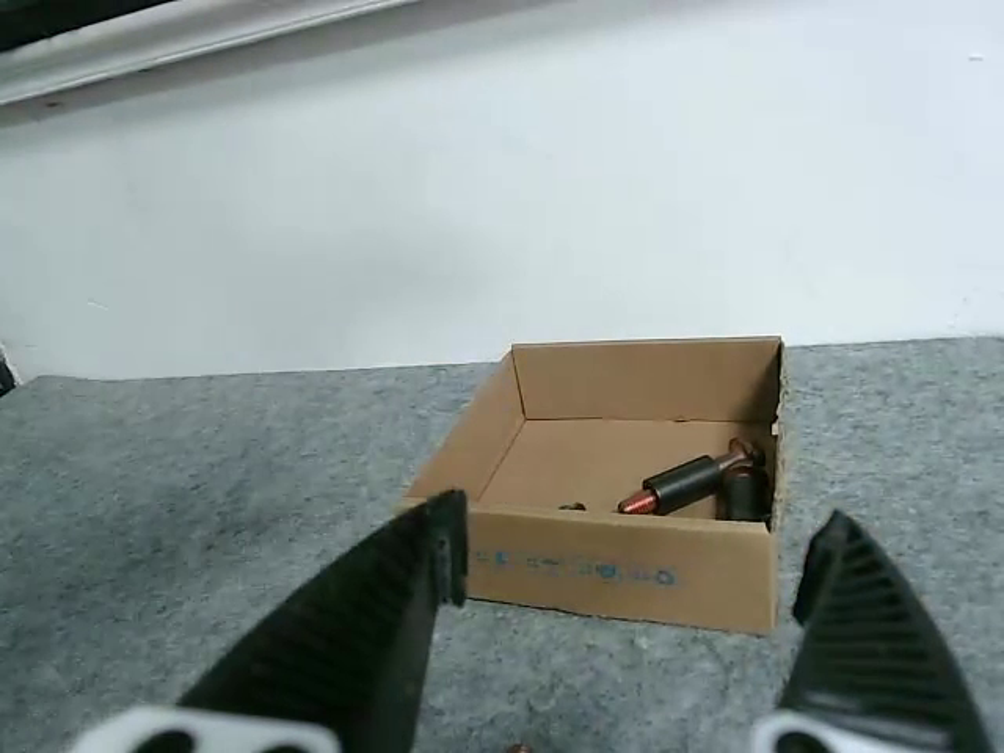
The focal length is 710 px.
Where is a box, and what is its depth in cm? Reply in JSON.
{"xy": [628, 576], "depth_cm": 27.2}
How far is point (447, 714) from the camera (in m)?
0.262
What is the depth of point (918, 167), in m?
0.390
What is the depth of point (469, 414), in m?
0.363
